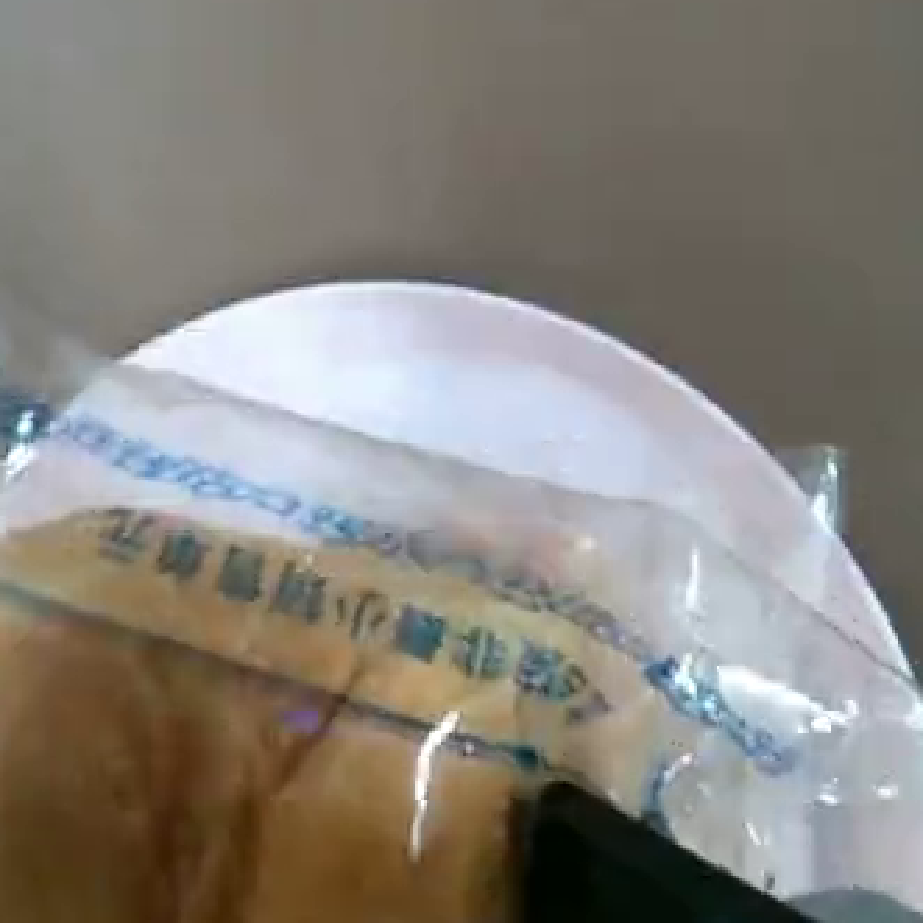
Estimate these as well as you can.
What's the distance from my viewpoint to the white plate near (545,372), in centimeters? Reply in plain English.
Looks like 19.3 cm.
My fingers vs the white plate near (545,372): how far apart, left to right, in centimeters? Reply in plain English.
Best guess: 4.8 cm to the right.
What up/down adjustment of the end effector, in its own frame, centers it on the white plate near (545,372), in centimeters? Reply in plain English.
The white plate near (545,372) is 4.0 cm up.
